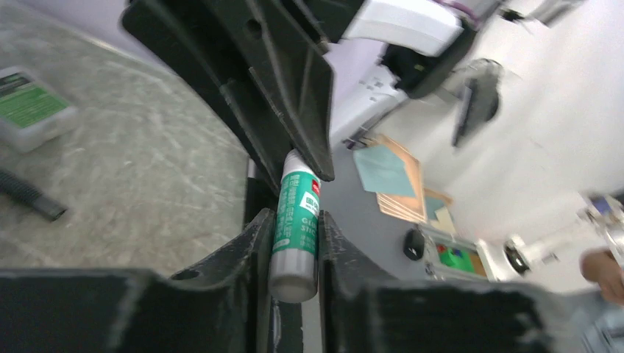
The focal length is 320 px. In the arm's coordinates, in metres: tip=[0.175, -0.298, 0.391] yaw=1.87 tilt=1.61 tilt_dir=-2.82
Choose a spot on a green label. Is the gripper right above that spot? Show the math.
Green label: at (297, 206)
Where the gripper would land: (298, 215)
Gap right in the image: about -0.007 m
Gap up in the image: about -0.005 m, after correcting for the viewing angle (in raw pixels, the point is above the landing spot)
Image right, in the arm's axes = (cos(yaw), sin(yaw)) = (cos(1.87), sin(1.87)) = (-0.295, 0.956)
Image up, in the arm's axes = (-sin(yaw), cos(yaw)) = (-0.956, -0.295)
Move = gap right * image right + gap up * image up = -0.007 * (-0.295, 0.956) + (-0.005) * (-0.956, -0.295) = (0.007, -0.005) m
Target = tip + move = (0.175, -0.298) + (0.007, -0.005) = (0.182, -0.303) m
Length of the move = sqrt(0.007^2 + (-0.005)^2) = 0.009 m
Lined up (within 0.02 m)? 0.009 < 0.02, so yes
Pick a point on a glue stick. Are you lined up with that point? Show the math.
Glue stick: at (293, 259)
Where the gripper would land: (298, 215)
Gap right in the image: about -0.010 m
Gap up in the image: about -0.032 m
Image right, in the arm's axes = (cos(yaw), sin(yaw)) = (cos(1.87), sin(1.87)) = (-0.295, 0.956)
Image up, in the arm's axes = (-sin(yaw), cos(yaw)) = (-0.956, -0.295)
Move = gap right * image right + gap up * image up = -0.010 * (-0.295, 0.956) + (-0.032) * (-0.956, -0.295) = (0.034, 0.000) m
Target = tip + move = (0.175, -0.298) + (0.034, 0.000) = (0.209, -0.298) m
Length of the move = sqrt(0.034^2 + 0.000^2) = 0.034 m
Lined up (within 0.02 m)? 0.034 >= 0.02, so no
